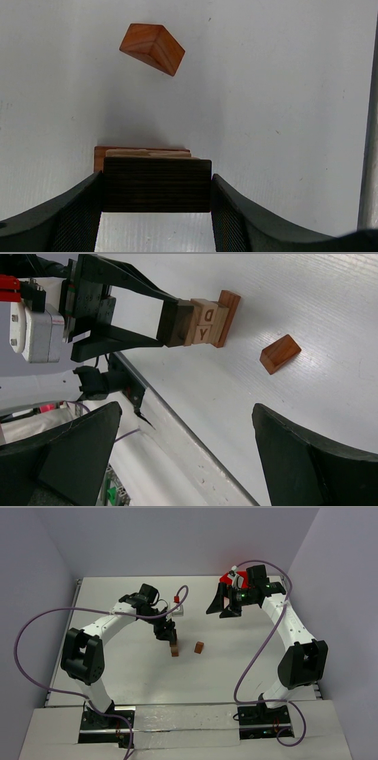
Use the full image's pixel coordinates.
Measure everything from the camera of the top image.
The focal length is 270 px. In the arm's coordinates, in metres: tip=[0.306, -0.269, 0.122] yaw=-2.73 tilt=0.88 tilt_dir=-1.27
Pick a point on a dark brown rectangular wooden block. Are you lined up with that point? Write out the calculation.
Dark brown rectangular wooden block: at (156, 184)
Where the gripper would land if lowered straight down: (156, 179)
Error right in the image ≈ 0.000 m
Error up in the image ≈ -0.003 m
Image right, in the arm's axes = (cos(yaw), sin(yaw)) = (cos(-2.73), sin(-2.73)) = (-0.916, -0.400)
Image up, in the arm's axes = (-sin(yaw), cos(yaw)) = (0.400, -0.916)
Move = error right · image right + error up · image up = 0.000 · (-0.916, -0.400) + (-0.003) · (0.400, -0.916) = (-0.001, 0.003) m
Goal = tip + move = (0.306, -0.269) + (-0.001, 0.003) = (0.305, -0.266) m
Distance to move = √((-0.001)² + 0.003²) = 0.003 m
Lined up (within 0.02 m)? 0.003 < 0.02, so yes
